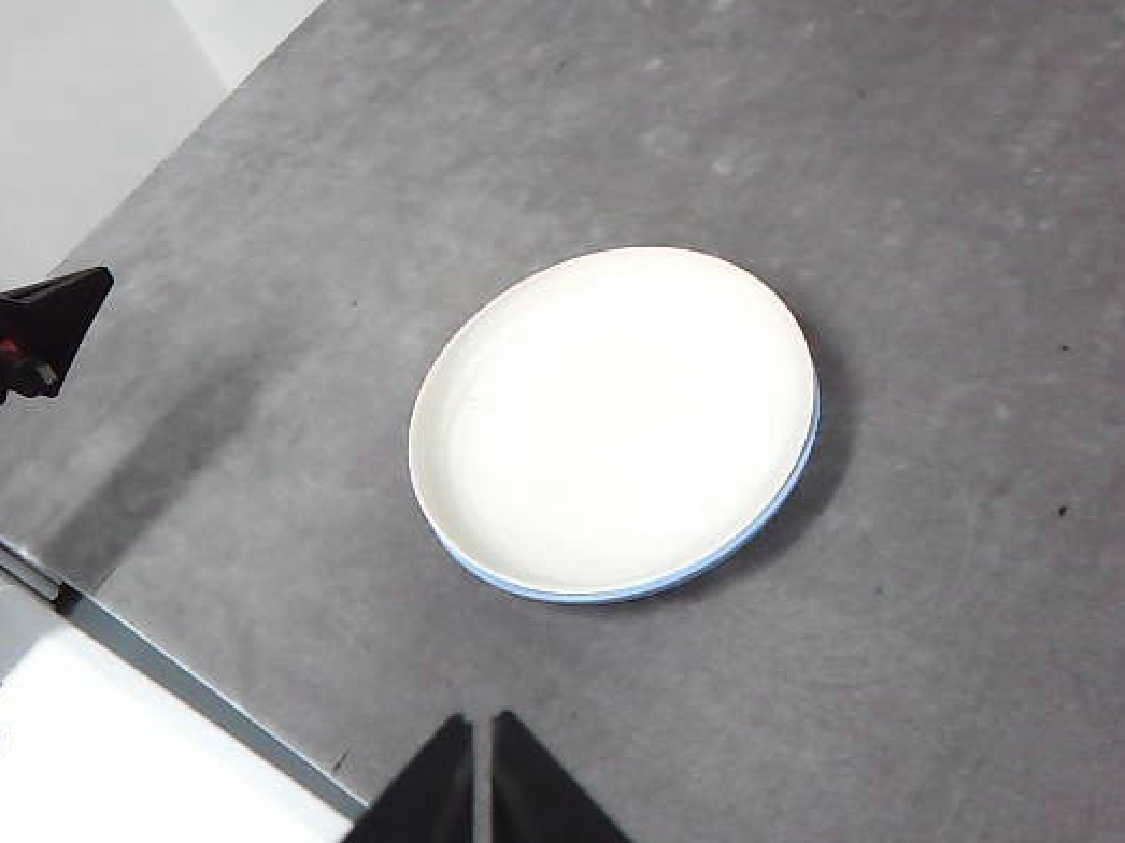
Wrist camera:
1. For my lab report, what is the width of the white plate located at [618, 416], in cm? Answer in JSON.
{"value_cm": 20.0}
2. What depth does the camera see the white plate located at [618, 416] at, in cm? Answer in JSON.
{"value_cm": 49.4}
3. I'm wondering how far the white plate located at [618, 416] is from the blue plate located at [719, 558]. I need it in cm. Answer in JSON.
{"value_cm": 11.2}
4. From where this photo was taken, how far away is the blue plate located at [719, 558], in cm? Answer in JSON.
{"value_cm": 41.1}
